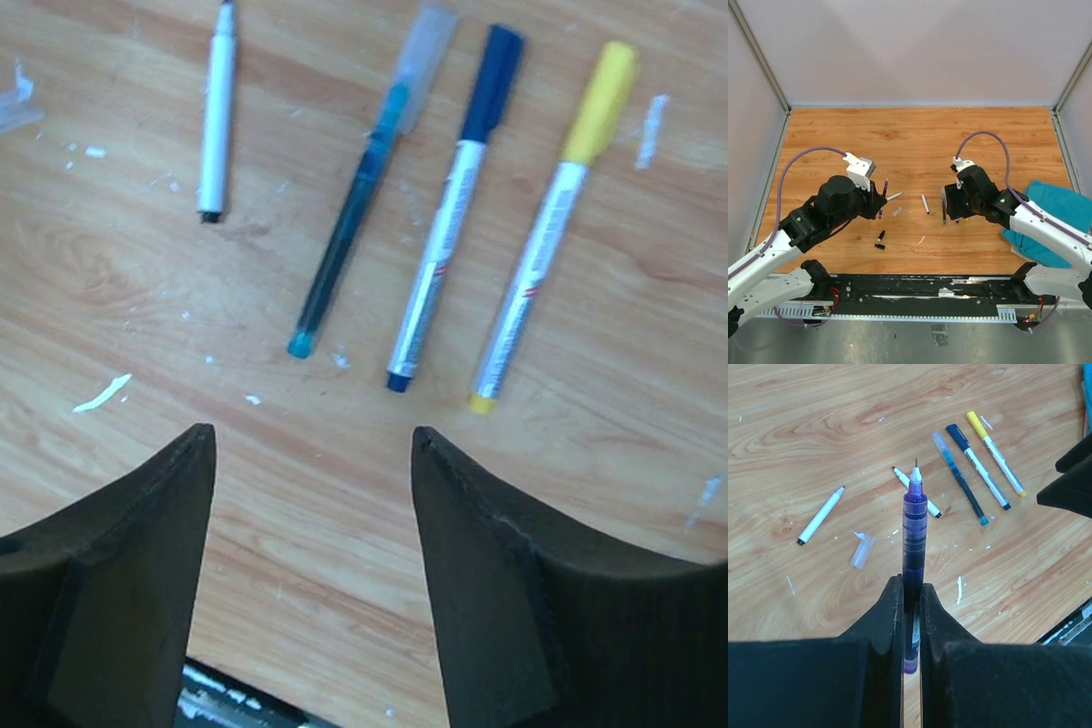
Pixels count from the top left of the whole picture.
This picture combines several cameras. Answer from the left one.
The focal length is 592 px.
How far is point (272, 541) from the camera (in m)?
0.272
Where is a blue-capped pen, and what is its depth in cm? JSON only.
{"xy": [450, 212], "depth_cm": 22.3}
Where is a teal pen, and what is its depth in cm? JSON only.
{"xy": [343, 238], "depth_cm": 23.3}
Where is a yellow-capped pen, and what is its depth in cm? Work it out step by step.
Position in the image: (550, 228)
Endpoints: (481, 413), (625, 46)
Size in pixels = sqrt((625 - 481)^2 + (413 - 46)^2) = 394 px
Actual size ≈ 14.1 cm
Depth = focal length * actual size / size in pixels = 592 * 14.1 / 394 = 21.2 cm
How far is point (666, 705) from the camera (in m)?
0.048
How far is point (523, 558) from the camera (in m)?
0.071
